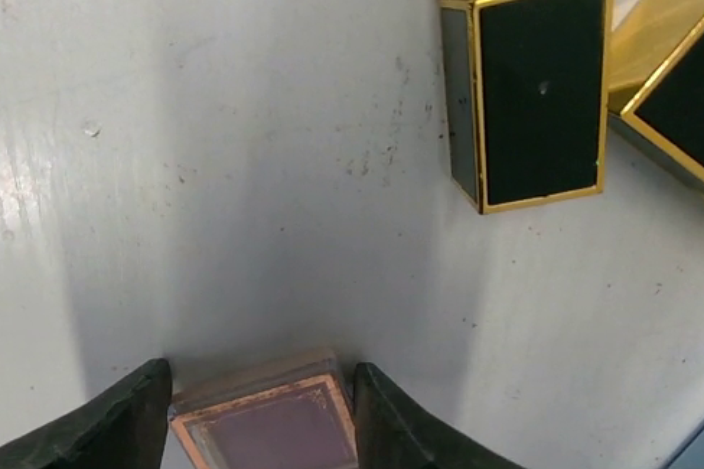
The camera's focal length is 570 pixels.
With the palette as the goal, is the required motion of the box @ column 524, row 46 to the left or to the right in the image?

Left.

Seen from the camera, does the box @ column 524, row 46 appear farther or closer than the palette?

Closer.

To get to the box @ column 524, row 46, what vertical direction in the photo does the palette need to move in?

Up.

